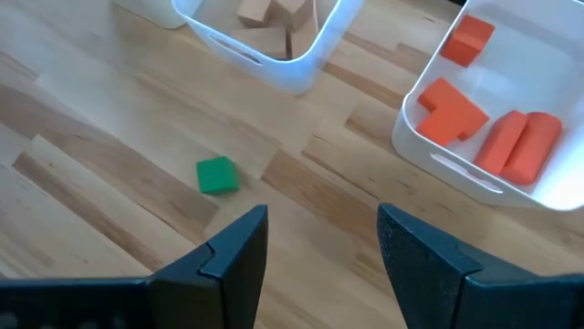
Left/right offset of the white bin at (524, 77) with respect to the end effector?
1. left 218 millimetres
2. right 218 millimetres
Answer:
2
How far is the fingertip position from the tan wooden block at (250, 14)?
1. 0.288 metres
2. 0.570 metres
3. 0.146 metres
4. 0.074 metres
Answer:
1
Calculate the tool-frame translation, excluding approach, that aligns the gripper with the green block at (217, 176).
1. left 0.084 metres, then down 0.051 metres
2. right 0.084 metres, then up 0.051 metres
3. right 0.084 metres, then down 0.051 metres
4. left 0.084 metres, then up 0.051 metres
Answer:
1
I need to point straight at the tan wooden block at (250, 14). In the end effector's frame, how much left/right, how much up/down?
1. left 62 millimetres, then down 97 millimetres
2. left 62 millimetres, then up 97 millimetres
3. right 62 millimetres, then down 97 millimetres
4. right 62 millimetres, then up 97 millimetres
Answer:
2
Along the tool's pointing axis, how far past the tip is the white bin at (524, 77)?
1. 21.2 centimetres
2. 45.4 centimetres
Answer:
1
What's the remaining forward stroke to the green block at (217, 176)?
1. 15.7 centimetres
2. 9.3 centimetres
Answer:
1
